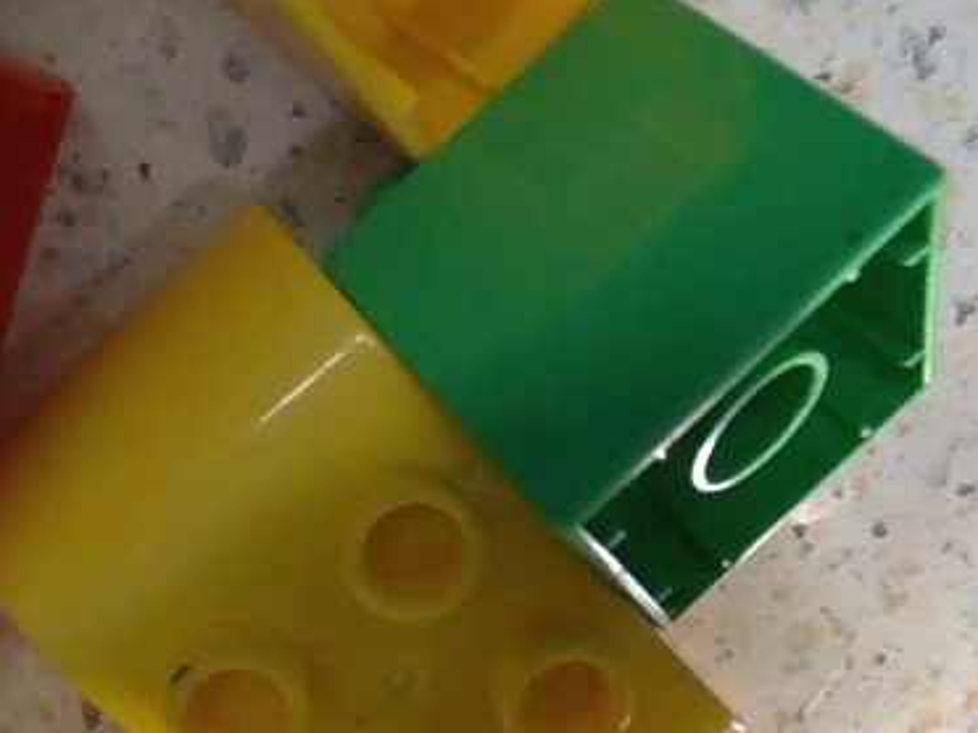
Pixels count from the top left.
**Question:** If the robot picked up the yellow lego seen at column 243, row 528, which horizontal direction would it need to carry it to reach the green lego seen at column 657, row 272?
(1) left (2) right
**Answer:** 2

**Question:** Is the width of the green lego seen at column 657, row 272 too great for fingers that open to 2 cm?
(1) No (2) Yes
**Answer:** 2

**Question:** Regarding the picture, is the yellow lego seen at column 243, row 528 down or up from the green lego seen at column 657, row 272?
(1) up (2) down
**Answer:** 2

